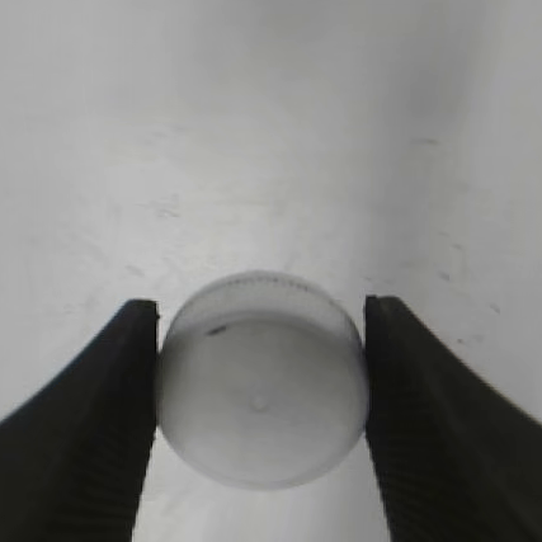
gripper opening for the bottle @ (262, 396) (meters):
0.04
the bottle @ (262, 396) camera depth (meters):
0.10
